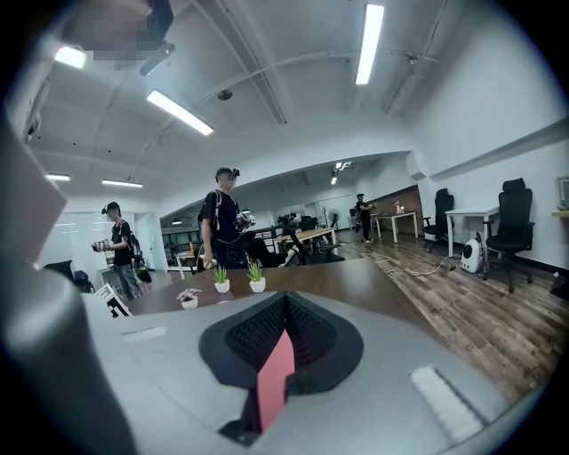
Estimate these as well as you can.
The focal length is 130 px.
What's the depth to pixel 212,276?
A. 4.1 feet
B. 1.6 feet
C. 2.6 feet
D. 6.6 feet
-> C
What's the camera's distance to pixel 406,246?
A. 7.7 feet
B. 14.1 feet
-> A
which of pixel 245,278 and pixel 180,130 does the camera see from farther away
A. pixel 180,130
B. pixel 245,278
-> A
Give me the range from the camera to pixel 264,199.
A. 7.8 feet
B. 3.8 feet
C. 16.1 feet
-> C
